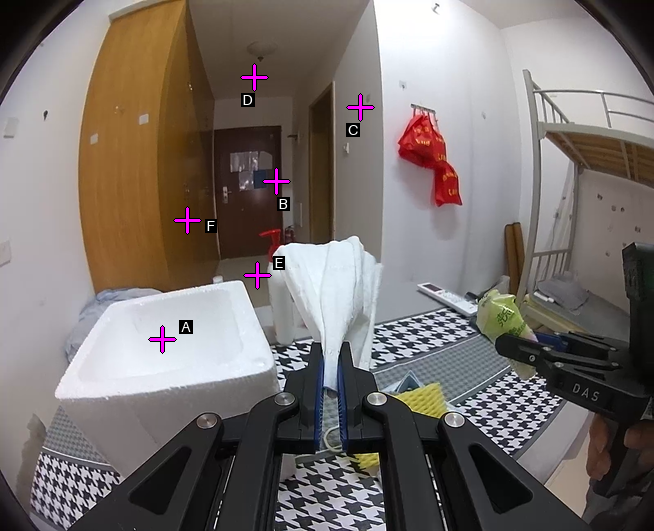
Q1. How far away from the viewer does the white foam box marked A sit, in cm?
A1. 25

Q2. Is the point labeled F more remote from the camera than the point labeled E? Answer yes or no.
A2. No.

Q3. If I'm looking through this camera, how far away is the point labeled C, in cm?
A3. 141

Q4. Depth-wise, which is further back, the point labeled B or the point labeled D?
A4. point labeled B

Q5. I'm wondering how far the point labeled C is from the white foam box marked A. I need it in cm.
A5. 178

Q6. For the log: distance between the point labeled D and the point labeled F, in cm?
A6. 214

